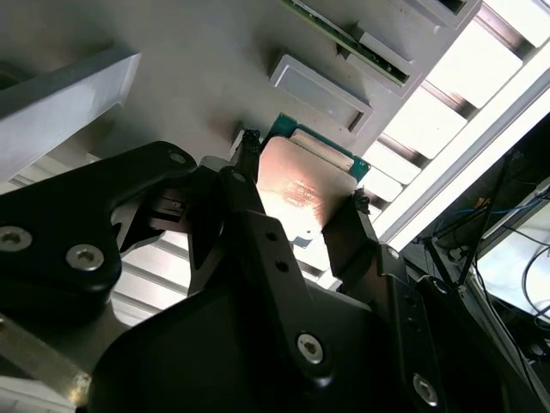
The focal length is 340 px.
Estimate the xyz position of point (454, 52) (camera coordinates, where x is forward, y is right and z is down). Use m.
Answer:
(0.185, 0.099, -0.084)

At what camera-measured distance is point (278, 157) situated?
0.446 ft

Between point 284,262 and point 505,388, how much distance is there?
2.31 inches

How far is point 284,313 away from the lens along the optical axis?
6.6 cm

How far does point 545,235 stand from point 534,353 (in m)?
0.824

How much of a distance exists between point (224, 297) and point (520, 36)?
0.210m

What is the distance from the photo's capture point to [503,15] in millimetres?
175

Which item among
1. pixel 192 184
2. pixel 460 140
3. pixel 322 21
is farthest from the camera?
pixel 460 140

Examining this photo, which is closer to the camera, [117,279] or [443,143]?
[117,279]

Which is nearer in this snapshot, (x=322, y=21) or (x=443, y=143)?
(x=322, y=21)

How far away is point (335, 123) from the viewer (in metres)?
0.200

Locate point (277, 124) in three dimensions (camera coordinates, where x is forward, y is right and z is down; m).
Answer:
(0.132, 0.001, -0.031)

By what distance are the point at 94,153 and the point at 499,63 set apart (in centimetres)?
24.8

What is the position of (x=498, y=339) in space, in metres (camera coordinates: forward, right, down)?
(0.985, 0.656, 0.393)

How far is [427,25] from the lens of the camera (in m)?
0.171

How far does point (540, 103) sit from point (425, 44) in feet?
0.280

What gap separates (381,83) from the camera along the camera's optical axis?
0.584 ft

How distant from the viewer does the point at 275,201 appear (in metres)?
0.147

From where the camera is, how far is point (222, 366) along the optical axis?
6.0 cm

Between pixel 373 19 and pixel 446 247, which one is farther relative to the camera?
pixel 446 247

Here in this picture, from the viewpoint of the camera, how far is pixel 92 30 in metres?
0.180

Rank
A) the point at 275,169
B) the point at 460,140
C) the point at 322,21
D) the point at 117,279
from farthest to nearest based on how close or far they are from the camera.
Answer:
the point at 460,140 > the point at 322,21 > the point at 275,169 > the point at 117,279

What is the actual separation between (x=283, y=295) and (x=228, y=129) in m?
0.154
